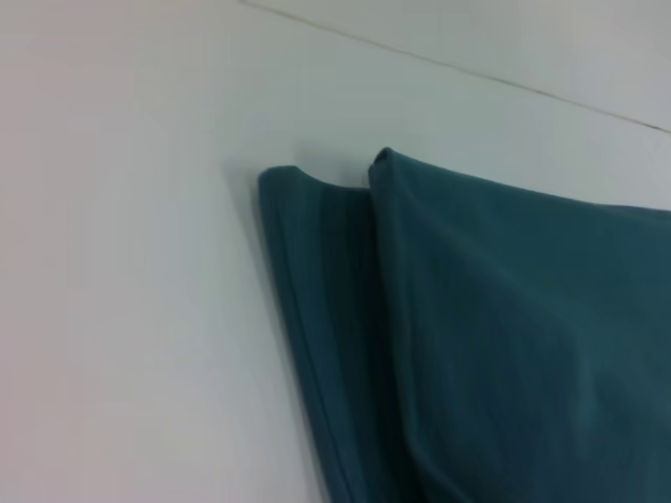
- Of point 420,136 and point 171,189, which lies nearer to the camera?
(a) point 171,189
(b) point 420,136
- a
- Of point 328,31 and point 359,483, which lies nearer to the camera?
(a) point 359,483
(b) point 328,31
- a
- Of point 544,417 and point 562,195, which lies nearer to the camera?
(a) point 544,417
(b) point 562,195
- a
- Depth estimate for point 116,163, please.
(a) 92 mm
(b) 143 mm
(c) 222 mm
(d) 346 mm
- c
- Determine the distance from point 171,189 to point 359,483.
(a) 75 mm
(b) 119 mm
(c) 187 mm
- b
